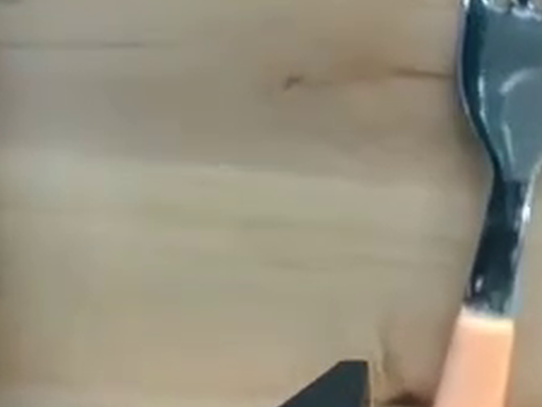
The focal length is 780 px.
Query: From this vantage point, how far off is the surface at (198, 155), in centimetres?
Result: 13.5 cm
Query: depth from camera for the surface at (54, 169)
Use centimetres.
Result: 13.9 cm
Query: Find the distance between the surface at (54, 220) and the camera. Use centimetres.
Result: 14.2 cm
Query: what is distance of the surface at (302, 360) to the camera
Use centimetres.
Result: 14.5 cm
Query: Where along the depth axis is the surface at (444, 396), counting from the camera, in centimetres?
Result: 14.2 cm
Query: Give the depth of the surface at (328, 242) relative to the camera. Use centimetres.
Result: 13.7 cm
